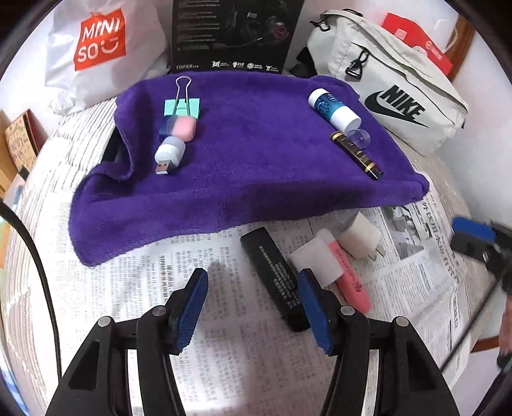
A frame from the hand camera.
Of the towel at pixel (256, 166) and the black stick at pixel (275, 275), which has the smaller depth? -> the black stick
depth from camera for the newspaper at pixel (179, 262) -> ~13.2 centimeters
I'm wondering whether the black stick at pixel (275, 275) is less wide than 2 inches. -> yes
